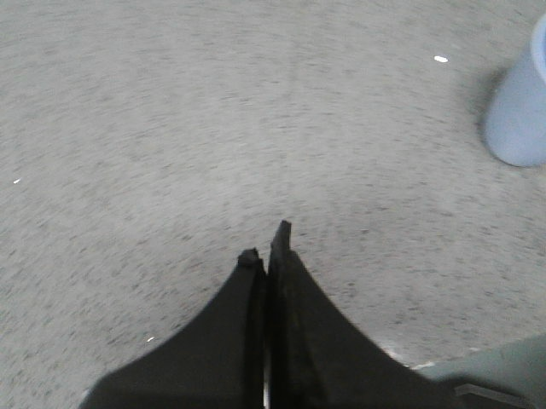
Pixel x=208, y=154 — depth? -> Roughly 0.34 m
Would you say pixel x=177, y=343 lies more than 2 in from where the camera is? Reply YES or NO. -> YES
